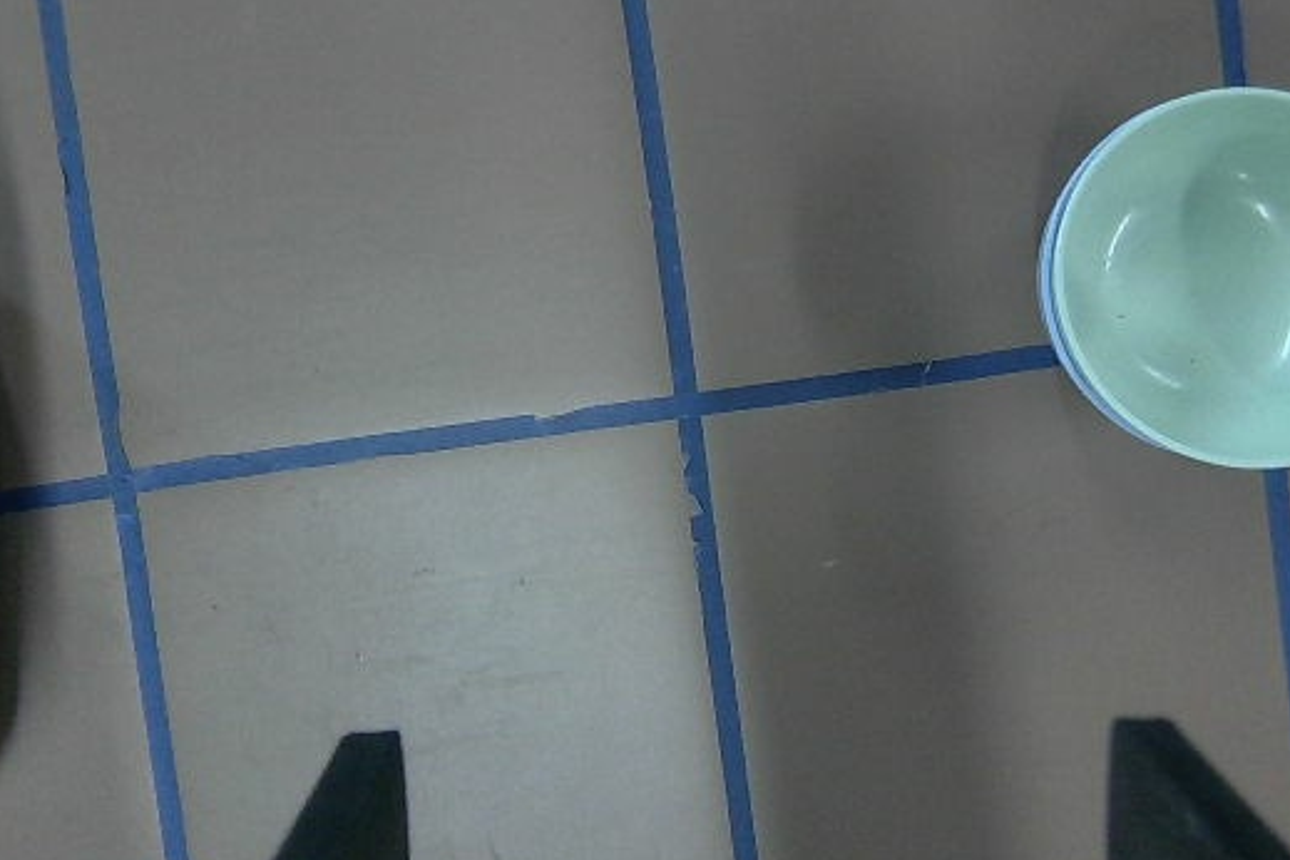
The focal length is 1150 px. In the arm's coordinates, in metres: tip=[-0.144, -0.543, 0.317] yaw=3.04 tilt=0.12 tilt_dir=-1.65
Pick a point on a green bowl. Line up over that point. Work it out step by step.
Green bowl: at (1241, 252)
Going straight down, the gripper lands at: (700, 484)
Error right in the image: about 0.220 m
Error up in the image: about 0.091 m
Image right, in the arm's axes = (cos(yaw), sin(yaw)) = (cos(3.04), sin(3.04)) = (-0.995, 0.101)
Image up, in the arm's axes = (-sin(yaw), cos(yaw)) = (-0.101, -0.995)
Move = error right * image right + error up * image up = 0.220 * (-0.995, 0.101) + 0.091 * (-0.101, -0.995) = (-0.228, -0.068) m
New position = tip + move = (-0.144, -0.543) + (-0.228, -0.068) = (-0.372, -0.611) m
Distance to move = sqrt((-0.228)^2 + (-0.068)^2) = 0.238 m
Lined up before moving (within 0.02 m)? 0.238 >= 0.02, so no
